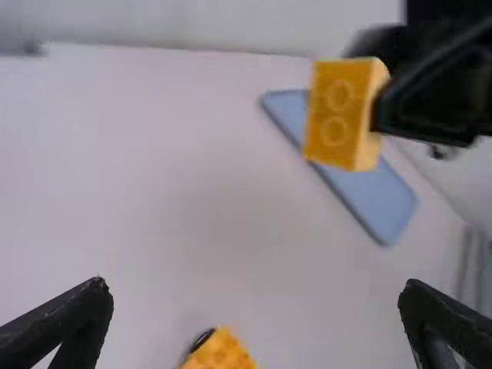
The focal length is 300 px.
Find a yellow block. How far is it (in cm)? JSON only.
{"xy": [346, 88], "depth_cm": 12.8}
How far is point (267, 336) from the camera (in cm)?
31.3
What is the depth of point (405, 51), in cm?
17.7
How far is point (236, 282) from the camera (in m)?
0.331
